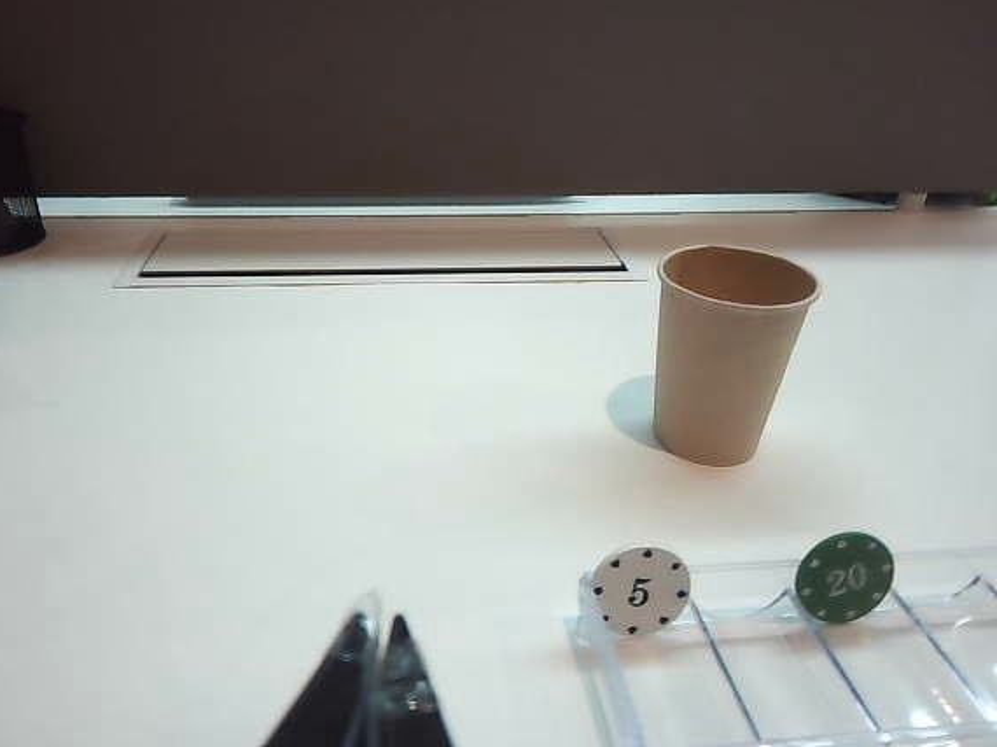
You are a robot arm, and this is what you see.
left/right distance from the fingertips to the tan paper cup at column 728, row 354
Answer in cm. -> 13.2 cm to the right.
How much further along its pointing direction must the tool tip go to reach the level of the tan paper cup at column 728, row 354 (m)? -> Roughly 0.248 m.
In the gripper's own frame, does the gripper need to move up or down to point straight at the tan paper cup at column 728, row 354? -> Down.
